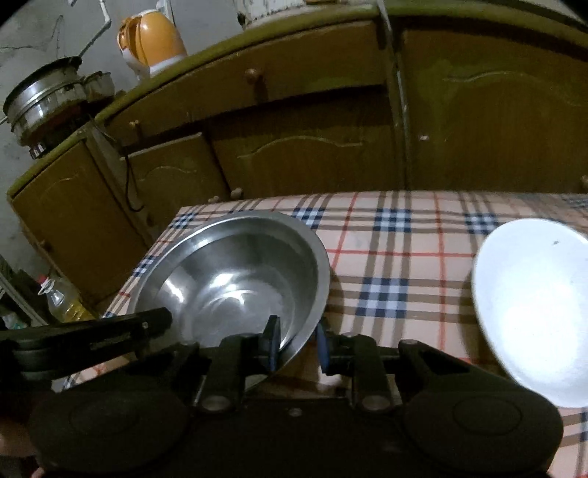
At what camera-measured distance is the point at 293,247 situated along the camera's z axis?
193 mm

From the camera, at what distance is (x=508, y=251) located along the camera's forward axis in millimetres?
156

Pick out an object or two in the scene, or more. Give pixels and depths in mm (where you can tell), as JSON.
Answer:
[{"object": "checked tablecloth", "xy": [397, 257], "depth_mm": 240}, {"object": "white bowl", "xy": [536, 305]}, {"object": "orange kettle", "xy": [154, 40]}]

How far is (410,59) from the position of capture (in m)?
0.29

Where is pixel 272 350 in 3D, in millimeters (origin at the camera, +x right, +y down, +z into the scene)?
(-9, 35, 99)

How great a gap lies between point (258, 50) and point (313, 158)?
22.0 cm

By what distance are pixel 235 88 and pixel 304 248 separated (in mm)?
366

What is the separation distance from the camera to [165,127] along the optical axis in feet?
1.67

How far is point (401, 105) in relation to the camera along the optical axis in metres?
0.35

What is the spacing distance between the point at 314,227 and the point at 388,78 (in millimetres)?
259

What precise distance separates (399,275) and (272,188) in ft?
1.29

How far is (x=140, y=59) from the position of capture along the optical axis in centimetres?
48.4

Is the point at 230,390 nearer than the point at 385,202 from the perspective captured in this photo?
Yes

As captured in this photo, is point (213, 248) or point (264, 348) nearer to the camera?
point (264, 348)

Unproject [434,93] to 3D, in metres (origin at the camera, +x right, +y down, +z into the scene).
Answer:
(0.204, -0.238, 0.309)

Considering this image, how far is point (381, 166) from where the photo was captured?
437 mm

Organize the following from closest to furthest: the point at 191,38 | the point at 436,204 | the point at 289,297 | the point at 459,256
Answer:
the point at 289,297 → the point at 459,256 → the point at 436,204 → the point at 191,38

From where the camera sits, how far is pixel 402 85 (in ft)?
1.06
